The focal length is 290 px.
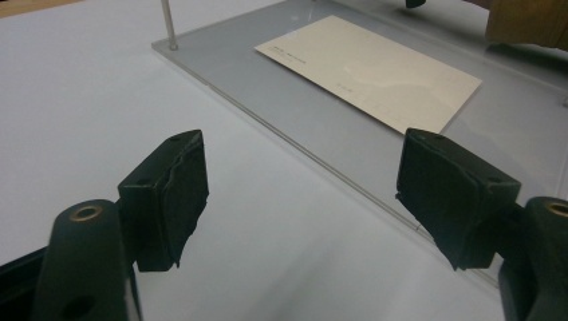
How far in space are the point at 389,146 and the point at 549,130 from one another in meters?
0.154

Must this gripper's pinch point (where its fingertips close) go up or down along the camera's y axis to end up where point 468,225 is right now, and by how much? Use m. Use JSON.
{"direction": "down", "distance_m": 0.022}

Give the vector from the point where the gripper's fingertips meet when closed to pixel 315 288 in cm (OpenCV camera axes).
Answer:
(1.1, 6.8, 3.5)

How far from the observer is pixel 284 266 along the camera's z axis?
148 millimetres

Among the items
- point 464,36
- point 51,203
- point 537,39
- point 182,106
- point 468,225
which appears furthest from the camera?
point 464,36

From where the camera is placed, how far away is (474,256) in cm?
7.9

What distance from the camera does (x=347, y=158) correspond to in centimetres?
20.1

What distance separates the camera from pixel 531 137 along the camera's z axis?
0.777 ft

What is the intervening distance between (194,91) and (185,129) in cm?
4.5

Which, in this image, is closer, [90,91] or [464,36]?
[90,91]

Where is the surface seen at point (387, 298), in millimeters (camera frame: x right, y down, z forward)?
(51, 68, 142)

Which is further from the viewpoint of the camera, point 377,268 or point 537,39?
point 537,39

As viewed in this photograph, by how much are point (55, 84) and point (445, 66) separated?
359 mm

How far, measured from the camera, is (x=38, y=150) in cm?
18.1

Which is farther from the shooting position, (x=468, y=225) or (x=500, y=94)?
(x=500, y=94)

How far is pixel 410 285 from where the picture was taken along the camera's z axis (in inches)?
5.81

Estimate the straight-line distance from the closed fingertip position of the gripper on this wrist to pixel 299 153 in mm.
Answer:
92

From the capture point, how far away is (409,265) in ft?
0.507

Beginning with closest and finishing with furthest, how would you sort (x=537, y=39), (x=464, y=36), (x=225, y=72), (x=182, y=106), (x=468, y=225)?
(x=468, y=225), (x=182, y=106), (x=225, y=72), (x=537, y=39), (x=464, y=36)

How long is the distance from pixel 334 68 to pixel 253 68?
0.077m

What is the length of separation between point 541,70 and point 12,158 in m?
0.482

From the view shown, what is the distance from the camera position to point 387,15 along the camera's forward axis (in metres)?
0.383

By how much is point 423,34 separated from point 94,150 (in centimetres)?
37.0

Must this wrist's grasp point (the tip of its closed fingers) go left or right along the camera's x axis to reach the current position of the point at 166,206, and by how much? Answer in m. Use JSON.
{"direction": "left", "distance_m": 0.035}

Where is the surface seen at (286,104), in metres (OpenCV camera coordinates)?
(0.001, -0.045, 0.233)

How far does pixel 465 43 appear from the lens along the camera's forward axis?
348mm

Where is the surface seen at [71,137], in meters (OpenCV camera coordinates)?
(-0.141, -0.016, 0.191)
